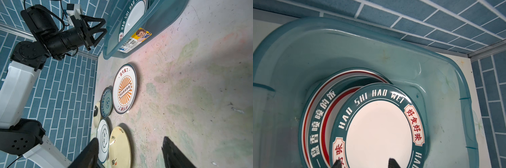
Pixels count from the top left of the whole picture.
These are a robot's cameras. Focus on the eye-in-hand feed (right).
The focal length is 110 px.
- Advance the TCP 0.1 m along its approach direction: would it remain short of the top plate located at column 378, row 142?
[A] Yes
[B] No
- B
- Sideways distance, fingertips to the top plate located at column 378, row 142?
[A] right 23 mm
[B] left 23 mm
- A
